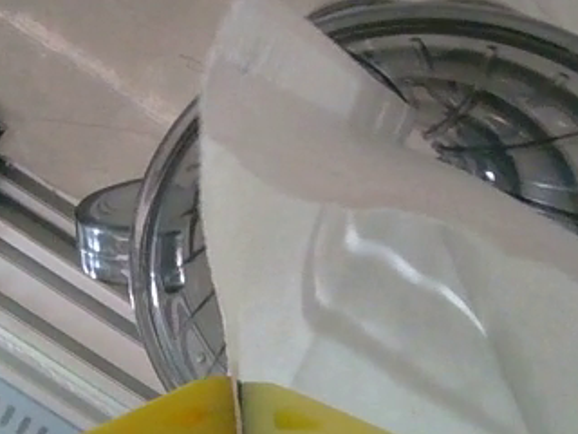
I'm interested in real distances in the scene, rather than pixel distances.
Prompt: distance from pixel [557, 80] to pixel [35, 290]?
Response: about 31.2 cm

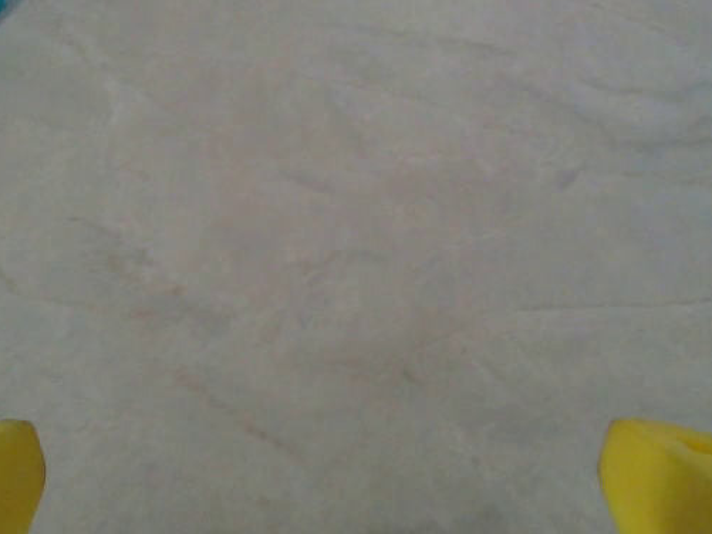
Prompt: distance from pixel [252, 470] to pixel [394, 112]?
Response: about 13.4 cm

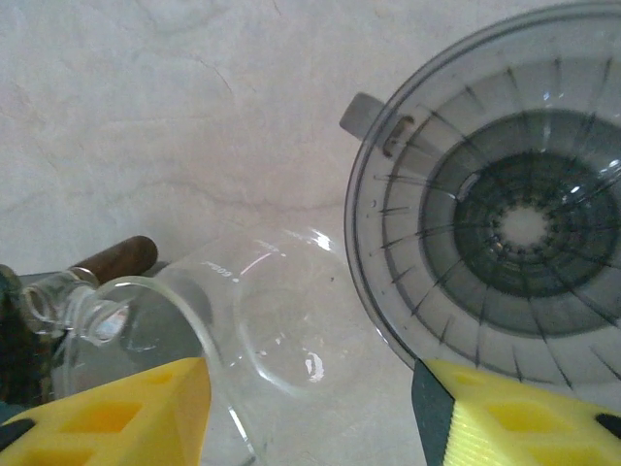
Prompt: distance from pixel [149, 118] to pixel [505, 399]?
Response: about 27.8 cm

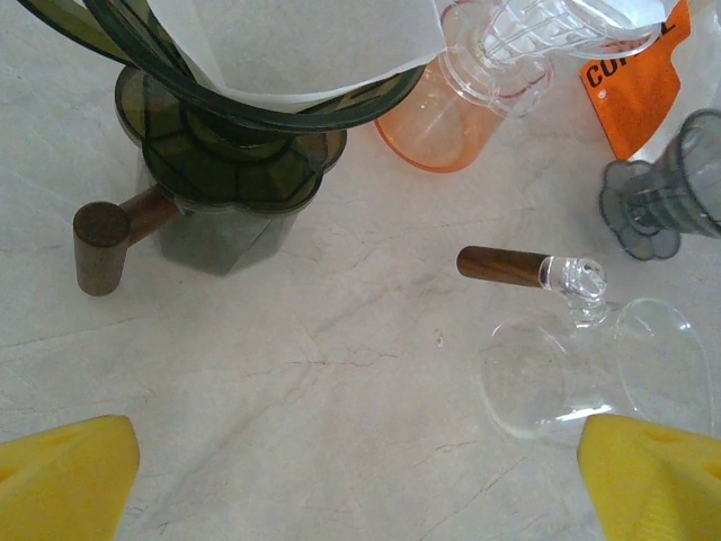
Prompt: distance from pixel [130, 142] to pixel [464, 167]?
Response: about 24.9 cm

